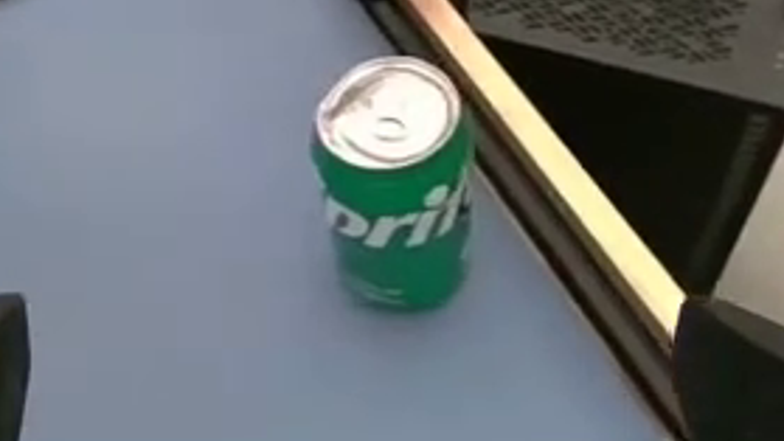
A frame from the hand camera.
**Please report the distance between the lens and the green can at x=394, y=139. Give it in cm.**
~34.6 cm

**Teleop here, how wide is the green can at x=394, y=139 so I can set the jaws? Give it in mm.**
~58 mm

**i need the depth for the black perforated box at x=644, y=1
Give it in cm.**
~88.1 cm

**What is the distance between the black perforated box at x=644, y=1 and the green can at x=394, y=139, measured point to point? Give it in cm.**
~64.0 cm

